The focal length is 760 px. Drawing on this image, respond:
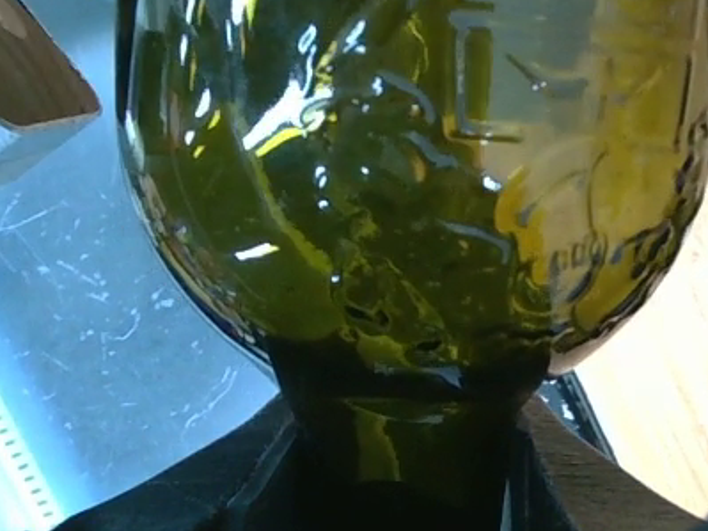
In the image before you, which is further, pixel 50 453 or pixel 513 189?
pixel 50 453

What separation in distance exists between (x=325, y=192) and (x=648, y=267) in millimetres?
42

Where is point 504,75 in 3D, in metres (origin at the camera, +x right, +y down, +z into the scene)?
(0.016, -0.020, 0.078)

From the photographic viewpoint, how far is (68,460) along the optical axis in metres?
0.608

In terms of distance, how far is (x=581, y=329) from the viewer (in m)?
0.091

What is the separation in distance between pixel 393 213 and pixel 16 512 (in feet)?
2.249

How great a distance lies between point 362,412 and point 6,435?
62.8cm

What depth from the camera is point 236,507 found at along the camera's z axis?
0.078 meters

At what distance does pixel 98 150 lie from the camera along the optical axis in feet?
1.605

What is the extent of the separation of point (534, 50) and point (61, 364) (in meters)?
0.558

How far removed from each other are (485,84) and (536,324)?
0.029 m

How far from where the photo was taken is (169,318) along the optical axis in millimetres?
501

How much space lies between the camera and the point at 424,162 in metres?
0.081

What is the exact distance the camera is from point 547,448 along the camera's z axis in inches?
3.69

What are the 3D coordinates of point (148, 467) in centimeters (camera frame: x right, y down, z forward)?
(-14.3, 14.3, 55.5)

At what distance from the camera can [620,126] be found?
8.2 centimetres

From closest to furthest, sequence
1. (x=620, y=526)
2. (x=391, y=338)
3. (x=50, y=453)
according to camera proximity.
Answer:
1. (x=620, y=526)
2. (x=391, y=338)
3. (x=50, y=453)

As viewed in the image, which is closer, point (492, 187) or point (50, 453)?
point (492, 187)

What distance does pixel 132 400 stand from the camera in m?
0.545

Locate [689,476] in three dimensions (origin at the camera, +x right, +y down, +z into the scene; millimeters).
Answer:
(157, 99, 339)

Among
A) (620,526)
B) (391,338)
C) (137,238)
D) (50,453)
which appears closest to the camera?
(620,526)

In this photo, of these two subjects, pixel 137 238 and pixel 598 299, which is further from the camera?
pixel 137 238

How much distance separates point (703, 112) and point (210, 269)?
0.208 ft
